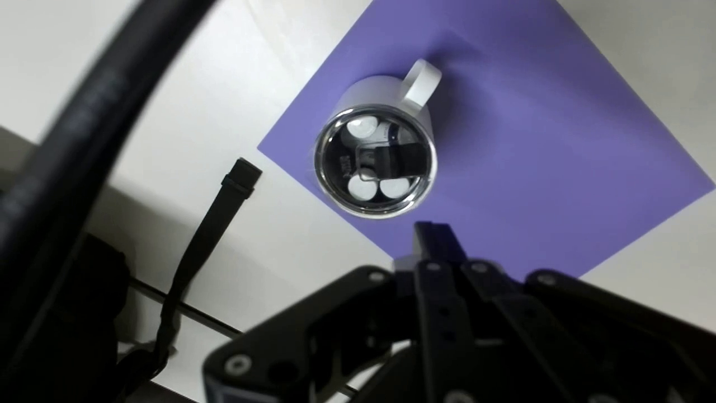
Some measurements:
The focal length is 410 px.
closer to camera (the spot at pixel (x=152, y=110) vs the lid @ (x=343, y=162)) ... lid @ (x=343, y=162)
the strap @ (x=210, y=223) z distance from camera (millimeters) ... 440
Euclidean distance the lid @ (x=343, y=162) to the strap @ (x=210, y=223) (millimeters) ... 216
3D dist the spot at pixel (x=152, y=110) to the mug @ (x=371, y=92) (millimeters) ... 223
